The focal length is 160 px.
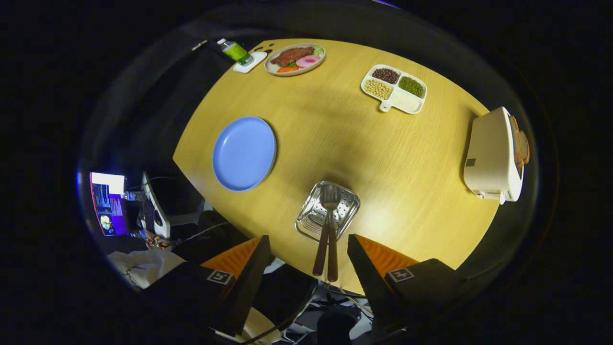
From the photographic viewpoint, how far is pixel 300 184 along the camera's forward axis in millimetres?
349

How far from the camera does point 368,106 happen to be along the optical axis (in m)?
0.311

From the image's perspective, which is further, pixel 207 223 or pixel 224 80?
pixel 207 223

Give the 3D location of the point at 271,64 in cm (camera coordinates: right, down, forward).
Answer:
(-12.8, -43.7, 37.7)

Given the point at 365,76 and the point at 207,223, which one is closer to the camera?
the point at 365,76

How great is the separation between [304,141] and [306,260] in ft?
1.091

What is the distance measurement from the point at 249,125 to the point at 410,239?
1.659 ft

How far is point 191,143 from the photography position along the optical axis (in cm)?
47.3

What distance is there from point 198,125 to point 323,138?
503mm

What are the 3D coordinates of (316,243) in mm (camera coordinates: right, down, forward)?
(14, 171, 337)

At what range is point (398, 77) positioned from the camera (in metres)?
0.276

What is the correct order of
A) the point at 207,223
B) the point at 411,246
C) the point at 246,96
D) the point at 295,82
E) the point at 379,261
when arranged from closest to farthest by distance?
the point at 379,261, the point at 411,246, the point at 295,82, the point at 246,96, the point at 207,223

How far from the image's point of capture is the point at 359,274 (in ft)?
0.333

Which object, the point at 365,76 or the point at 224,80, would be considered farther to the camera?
the point at 224,80

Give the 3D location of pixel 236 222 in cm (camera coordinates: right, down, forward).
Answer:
(-21.0, 14.2, 40.0)

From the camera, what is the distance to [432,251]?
0.841 feet

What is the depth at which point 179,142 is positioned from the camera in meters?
0.507

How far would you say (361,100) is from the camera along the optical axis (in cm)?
31.5

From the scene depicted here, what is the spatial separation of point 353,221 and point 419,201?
6.10 inches

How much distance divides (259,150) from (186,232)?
0.968m

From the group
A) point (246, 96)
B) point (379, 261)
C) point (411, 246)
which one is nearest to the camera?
point (379, 261)

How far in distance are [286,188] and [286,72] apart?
369mm

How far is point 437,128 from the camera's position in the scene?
0.262 metres
